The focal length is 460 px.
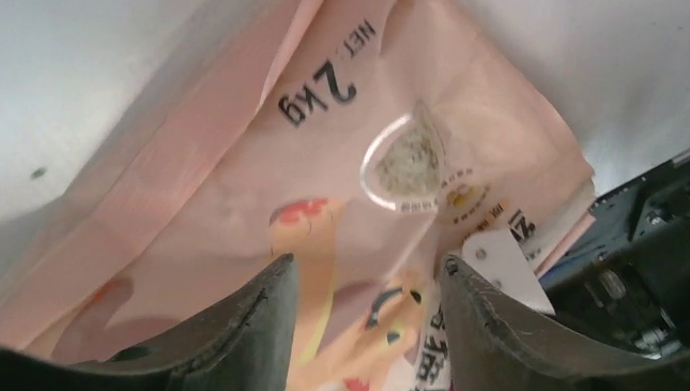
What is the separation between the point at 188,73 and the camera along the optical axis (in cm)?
17.6

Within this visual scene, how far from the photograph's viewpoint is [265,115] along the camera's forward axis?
0.531 ft

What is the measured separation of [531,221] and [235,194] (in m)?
0.180

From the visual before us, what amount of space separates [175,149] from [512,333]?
131mm

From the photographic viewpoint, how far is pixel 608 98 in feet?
0.917

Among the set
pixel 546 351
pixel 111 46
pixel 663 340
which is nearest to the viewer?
pixel 546 351

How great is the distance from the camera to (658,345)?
24.9 cm

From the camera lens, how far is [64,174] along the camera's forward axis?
182 mm

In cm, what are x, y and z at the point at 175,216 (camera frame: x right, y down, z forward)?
(-6.4, 0.8, 18.0)

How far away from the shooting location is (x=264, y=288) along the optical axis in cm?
11.0

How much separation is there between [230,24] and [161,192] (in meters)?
0.067

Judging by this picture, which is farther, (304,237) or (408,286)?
(408,286)

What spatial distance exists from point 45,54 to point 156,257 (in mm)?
79

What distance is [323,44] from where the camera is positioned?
15.8 centimetres

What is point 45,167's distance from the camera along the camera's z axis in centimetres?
17.8

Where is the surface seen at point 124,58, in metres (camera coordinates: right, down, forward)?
(-0.076, -0.047, 0.165)

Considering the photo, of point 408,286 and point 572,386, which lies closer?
point 572,386

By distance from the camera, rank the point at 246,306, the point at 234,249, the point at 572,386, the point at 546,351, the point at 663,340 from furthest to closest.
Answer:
the point at 663,340, the point at 234,249, the point at 246,306, the point at 546,351, the point at 572,386

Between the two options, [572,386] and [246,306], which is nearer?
[572,386]

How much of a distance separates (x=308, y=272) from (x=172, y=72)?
0.094 meters

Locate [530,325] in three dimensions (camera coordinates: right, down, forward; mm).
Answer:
(35, 25, 85)

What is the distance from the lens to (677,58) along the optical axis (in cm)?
28.3

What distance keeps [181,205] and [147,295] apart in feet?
0.126
